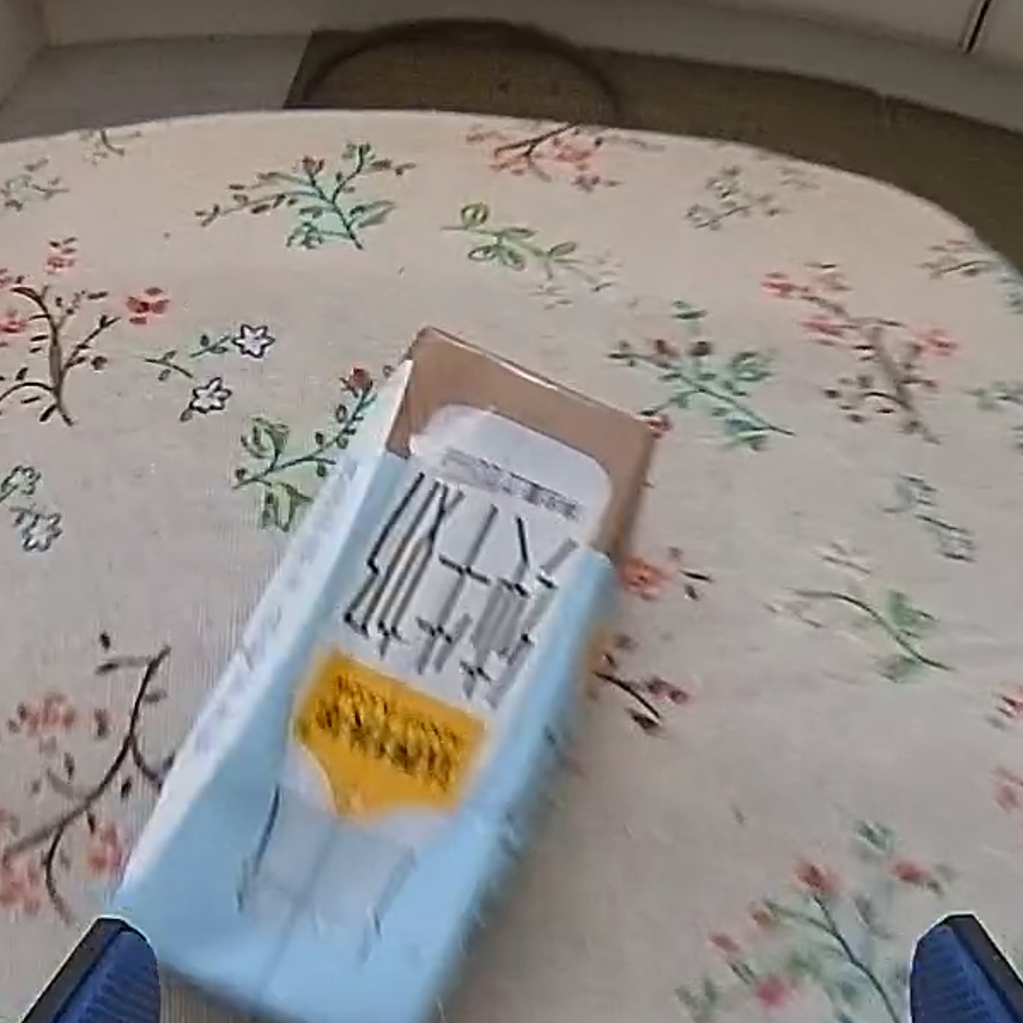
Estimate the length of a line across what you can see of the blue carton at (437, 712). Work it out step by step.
Actual size ~ 5.3 cm
Endpoints: (250, 622), (554, 769)
Apparent size = sqrt((554 - 250)**2 + (769 - 622)**2) = 338 px
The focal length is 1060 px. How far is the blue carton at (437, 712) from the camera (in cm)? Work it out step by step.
Distance from the camera = focal length * actual size / apparent size = 1060 * 5.3 / 338 = 16.6 cm
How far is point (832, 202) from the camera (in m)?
0.282
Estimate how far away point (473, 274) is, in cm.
24.0
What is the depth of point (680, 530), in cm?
21.6
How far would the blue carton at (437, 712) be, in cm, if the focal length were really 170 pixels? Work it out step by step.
Distance from the camera = focal length * actual size / apparent size = 170 * 5.3 / 338 = 2.7 cm
